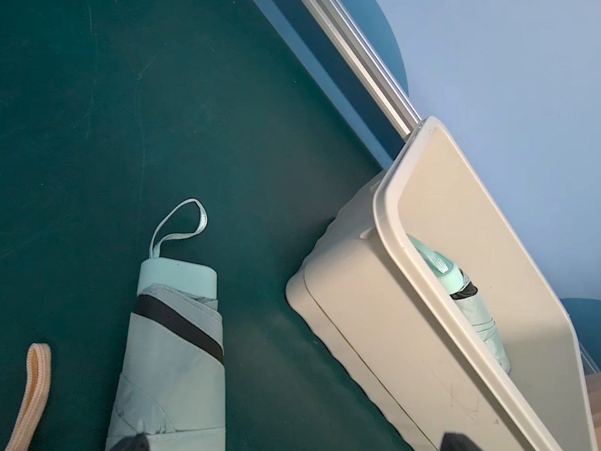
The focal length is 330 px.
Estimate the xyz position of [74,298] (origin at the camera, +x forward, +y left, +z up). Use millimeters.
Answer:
(197, 136, -41)

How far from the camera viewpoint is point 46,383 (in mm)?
168

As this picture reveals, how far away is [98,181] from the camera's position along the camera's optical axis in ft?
0.77

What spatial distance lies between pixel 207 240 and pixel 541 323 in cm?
36.4

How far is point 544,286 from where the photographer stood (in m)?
0.38

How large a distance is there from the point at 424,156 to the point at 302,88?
191 mm

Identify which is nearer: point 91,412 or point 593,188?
point 91,412

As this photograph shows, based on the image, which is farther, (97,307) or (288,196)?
(288,196)

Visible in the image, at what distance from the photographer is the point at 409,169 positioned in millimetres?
235

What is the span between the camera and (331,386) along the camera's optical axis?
29.4 cm

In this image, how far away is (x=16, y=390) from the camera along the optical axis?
0.542 ft

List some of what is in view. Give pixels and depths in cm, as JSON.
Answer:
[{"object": "mint-green folded umbrella", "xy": [175, 368], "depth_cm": 18.7}]

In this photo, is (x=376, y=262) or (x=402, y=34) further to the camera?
(x=402, y=34)

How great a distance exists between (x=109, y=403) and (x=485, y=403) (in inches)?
9.66

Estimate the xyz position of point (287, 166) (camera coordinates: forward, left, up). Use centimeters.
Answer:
(37.2, 1.5, 5.9)

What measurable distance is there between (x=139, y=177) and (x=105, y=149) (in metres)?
0.03

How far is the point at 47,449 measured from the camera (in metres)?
0.16

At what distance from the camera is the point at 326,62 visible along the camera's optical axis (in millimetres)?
476
